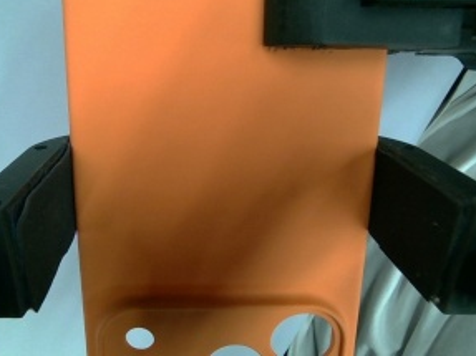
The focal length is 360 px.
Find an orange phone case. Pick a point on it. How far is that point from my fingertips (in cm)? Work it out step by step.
Where the fingertips would meet: pixel (229, 163), depth ~ 11.2 cm
Orange phone case: pixel (219, 139), depth ~ 8.1 cm
Ahead = object depth - fingertip depth = 8.1 - 11.2 = -3.1 cm
Right of the fingertips ~ -0.5 cm
Down from the fingertips ~ -0.6 cm
Straight-line distance = sqrt(ahead**2 + right**2 + down**2) = sqrt((-3.1)**2 + (-0.5)**2 + (-0.6)**2) = 3.2 cm
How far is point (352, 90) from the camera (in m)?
0.080
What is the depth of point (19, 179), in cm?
6.9
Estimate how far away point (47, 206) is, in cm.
7.3
